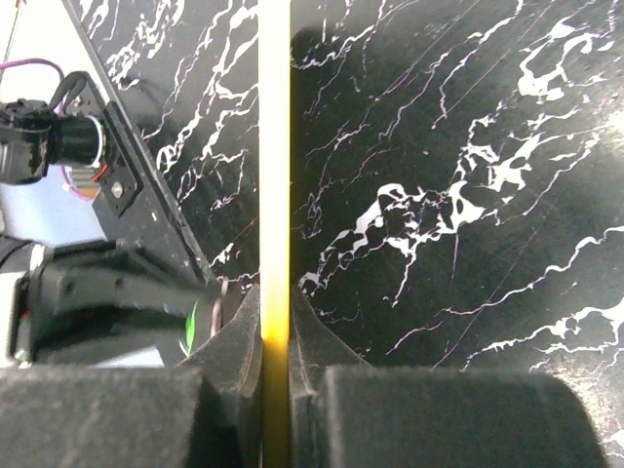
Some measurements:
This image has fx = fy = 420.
1. Which is closer to the camera if you compare the spot at pixel (317,243) and the spot at pixel (109,154)? Reply in plain English.
the spot at pixel (317,243)
2. When you look at this picture and think about how far things are from the camera, which would you say is nearer, the spot at pixel (314,296) or the spot at pixel (303,369)? Reply in plain English.
Closer: the spot at pixel (303,369)
3. Do you think the spot at pixel (510,172) or the spot at pixel (337,193) is closer to the camera? Reply in plain English.
The spot at pixel (510,172) is closer.
4. Please tell me the depth of the spot at pixel (566,185) as seen from the camera. Round it. Reply in plain English.
Roughly 25 cm from the viewpoint.
5. Length of the straight line joining the spot at pixel (337,193) and the spot at pixel (314,296)? Round it. Reply in plain English.
~9 cm
6. I'm wondering how far the spot at pixel (510,172) is from the spot at pixel (109,154). Round it. Reply in plain English.
They're about 45 cm apart.
